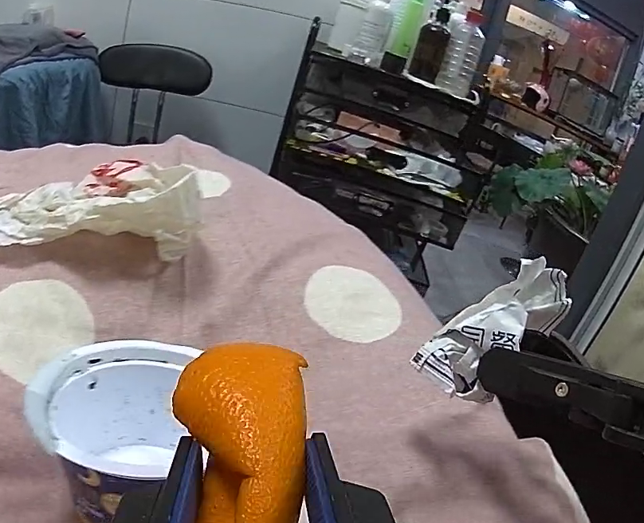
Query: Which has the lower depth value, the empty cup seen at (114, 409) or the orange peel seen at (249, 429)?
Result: The orange peel.
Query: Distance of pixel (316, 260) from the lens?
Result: 33.8 cm.
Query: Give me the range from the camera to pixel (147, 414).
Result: 20.9 cm.
